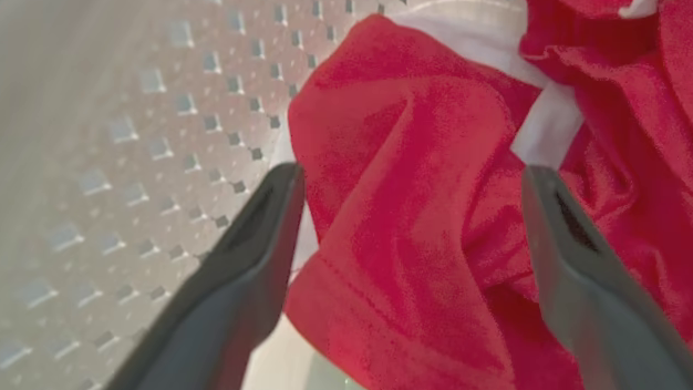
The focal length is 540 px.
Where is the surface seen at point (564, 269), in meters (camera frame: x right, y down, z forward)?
(0.033, 0.011, 0.080)

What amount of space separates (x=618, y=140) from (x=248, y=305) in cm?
13.6

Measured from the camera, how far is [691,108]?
0.139 metres

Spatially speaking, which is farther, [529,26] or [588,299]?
[529,26]

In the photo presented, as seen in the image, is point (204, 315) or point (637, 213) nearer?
point (204, 315)

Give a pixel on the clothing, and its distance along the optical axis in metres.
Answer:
[685,137], 0.141 metres

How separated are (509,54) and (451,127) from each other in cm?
5.8

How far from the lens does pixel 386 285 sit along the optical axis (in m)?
0.156

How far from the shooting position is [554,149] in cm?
18.1

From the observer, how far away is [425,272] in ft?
0.506

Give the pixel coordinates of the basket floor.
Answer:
[133,49]

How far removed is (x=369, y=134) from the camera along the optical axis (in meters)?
0.173

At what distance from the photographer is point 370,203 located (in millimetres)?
160

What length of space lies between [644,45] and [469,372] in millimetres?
113

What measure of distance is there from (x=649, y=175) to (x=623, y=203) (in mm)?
12

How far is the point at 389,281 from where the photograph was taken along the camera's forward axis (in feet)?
0.513

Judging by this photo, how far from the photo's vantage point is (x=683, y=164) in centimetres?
14.0

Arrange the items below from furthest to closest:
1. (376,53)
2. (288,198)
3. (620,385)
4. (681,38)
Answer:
(376,53), (681,38), (288,198), (620,385)

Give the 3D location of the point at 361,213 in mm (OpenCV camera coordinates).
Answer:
(5, 5, 160)
